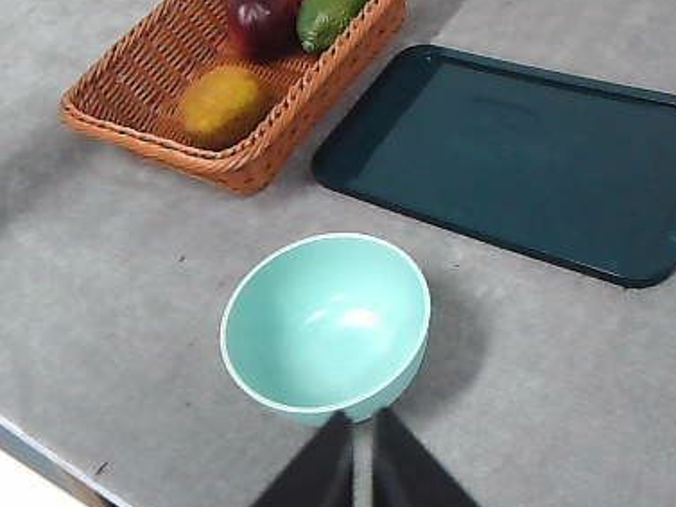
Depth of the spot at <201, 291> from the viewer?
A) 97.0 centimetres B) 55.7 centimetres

B)

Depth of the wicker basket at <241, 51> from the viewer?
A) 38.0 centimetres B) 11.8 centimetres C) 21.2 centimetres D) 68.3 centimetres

D)

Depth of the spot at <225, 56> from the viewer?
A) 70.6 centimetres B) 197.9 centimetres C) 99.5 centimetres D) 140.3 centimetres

A)

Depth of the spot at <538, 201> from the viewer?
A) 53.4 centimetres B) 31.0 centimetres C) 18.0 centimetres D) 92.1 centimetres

A)

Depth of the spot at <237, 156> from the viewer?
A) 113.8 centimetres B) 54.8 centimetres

B)

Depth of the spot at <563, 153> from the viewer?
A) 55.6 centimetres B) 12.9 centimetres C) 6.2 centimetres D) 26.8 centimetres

A)

